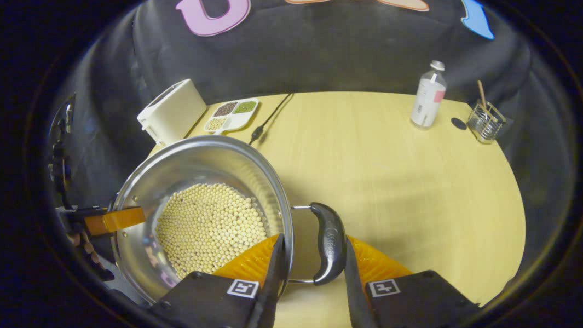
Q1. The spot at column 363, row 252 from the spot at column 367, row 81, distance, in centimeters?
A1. 52 centimeters

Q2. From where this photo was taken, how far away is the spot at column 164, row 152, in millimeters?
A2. 206 millimeters

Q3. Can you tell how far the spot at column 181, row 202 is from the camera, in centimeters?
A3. 23 centimeters

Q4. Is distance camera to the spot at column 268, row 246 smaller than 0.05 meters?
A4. no

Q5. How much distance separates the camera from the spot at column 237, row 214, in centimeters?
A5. 20 centimeters

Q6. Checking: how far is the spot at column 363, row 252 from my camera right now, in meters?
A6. 0.10 meters

